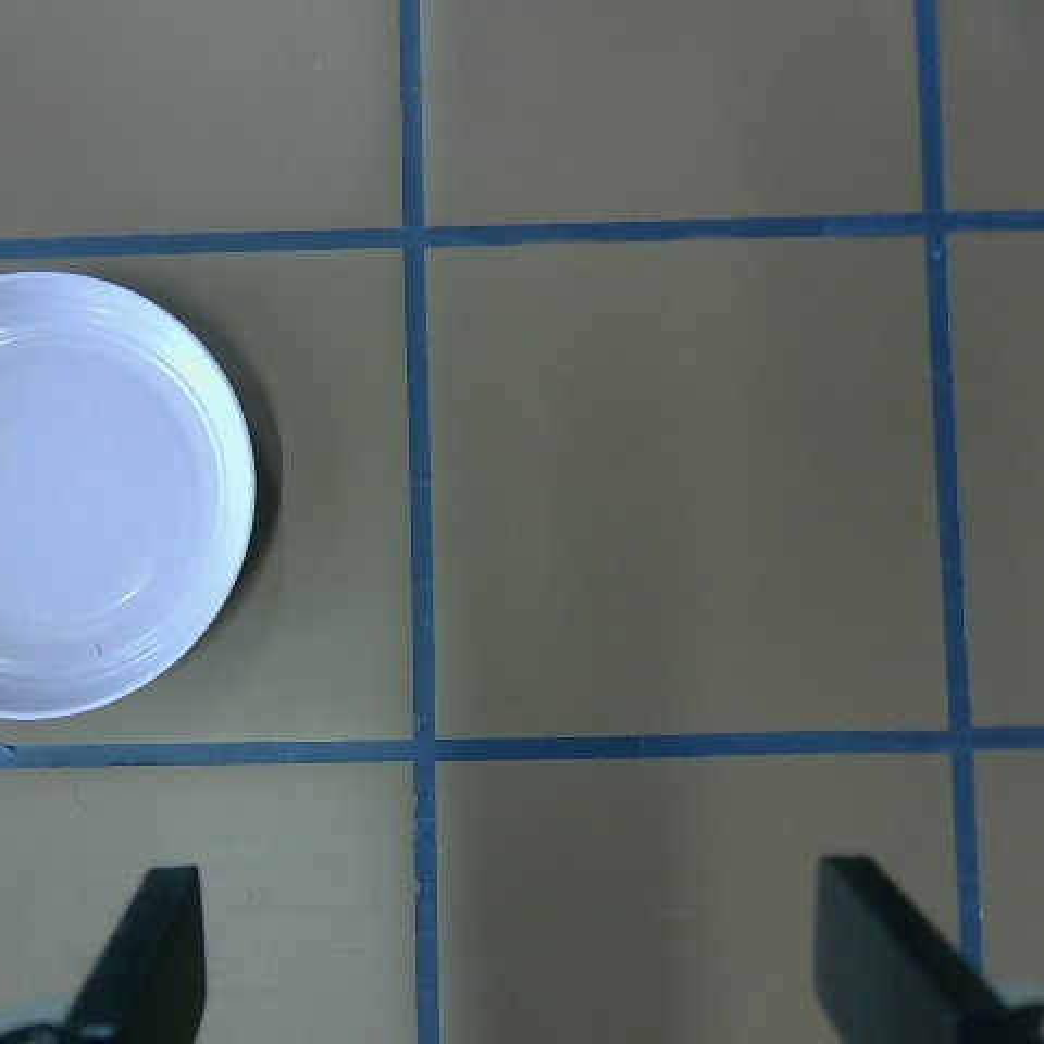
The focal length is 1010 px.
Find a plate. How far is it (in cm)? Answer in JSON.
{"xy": [33, 468], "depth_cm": 46.4}
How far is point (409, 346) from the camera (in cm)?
46.7
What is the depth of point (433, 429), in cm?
46.4
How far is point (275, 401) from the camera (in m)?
0.467
